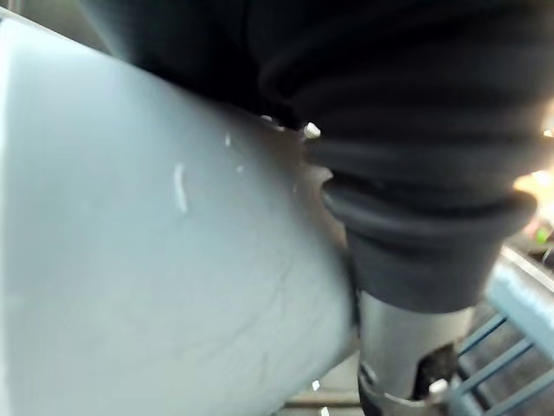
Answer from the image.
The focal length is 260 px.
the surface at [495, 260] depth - 7.2 cm
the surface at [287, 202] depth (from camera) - 7.3 cm
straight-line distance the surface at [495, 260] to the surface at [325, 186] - 5.1 cm
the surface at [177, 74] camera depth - 7.2 cm
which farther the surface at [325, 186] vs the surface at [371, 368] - The surface at [371, 368]
